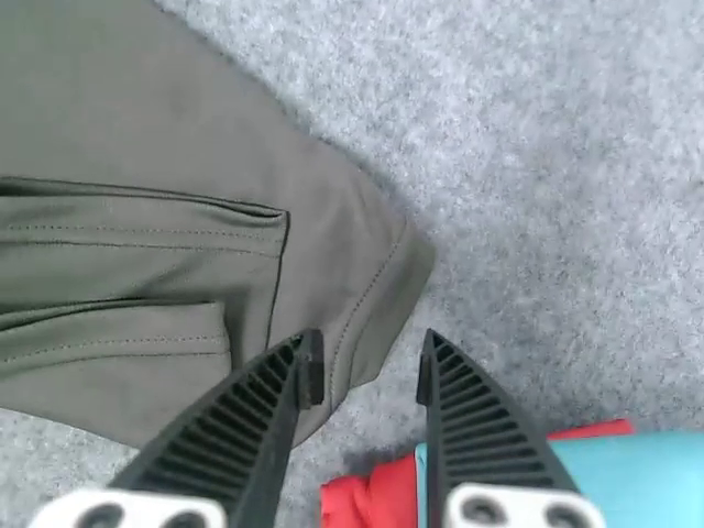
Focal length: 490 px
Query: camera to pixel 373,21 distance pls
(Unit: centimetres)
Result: Pixel 373,21 sits about 20.9 centimetres away.
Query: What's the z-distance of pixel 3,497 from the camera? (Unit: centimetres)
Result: Roughly 19.2 centimetres.
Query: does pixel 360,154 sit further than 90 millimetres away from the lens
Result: Yep
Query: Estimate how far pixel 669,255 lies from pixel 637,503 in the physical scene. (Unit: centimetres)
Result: Best guess: 12.4 centimetres.
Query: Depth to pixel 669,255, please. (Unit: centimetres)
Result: 25.2 centimetres, roughly.
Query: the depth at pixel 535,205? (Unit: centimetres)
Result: About 23.2 centimetres from the camera.
